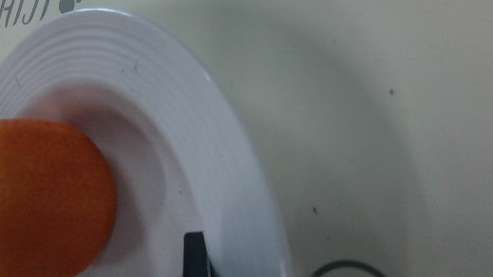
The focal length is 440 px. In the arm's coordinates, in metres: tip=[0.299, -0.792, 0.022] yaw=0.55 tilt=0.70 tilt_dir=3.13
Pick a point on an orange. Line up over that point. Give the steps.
Orange: at (21, 195)
Spot straight below the gripper: (223, 260)
Error right in the image ≈ -0.055 m
Error up in the image ≈ 0.025 m
Image right, in the arm's axes = (cos(yaw), sin(yaw)) = (cos(0.55), sin(0.55)) = (0.853, 0.523)
Image up, in the arm's axes = (-sin(yaw), cos(yaw)) = (-0.523, 0.853)
Move = error right × image right + error up × image up = -0.055 × (0.853, 0.523) + 0.025 × (-0.523, 0.853) = (-0.060, -0.007) m
Goal = tip + move = (0.299, -0.792) + (-0.060, -0.007) = (0.239, -0.799) m
Distance to move = √((-0.060)² + (-0.007)²) = 0.060 m
Already lined up (within 0.02 m)? 0.060 ≥ 0.02, so no
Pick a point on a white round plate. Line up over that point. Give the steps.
White round plate: at (104, 72)
Spot straight below the gripper: (223, 260)
Error right in the image ≈ -0.029 m
Error up in the image ≈ 0.069 m
Image right, in the arm's axes = (cos(yaw), sin(yaw)) = (cos(0.55), sin(0.55)) = (0.853, 0.523)
Image up, in the arm's axes = (-sin(yaw), cos(yaw)) = (-0.523, 0.853)
Move = error right × image right + error up × image up = -0.029 × (0.853, 0.523) + 0.069 × (-0.523, 0.853) = (-0.061, 0.044) m
Goal = tip + move = (0.299, -0.792) + (-0.061, 0.044) = (0.238, -0.748) m
Distance to move = √((-0.061)² + 0.044²) = 0.075 m
Already lined up (within 0.02 m)? 0.075 ≥ 0.02, so no
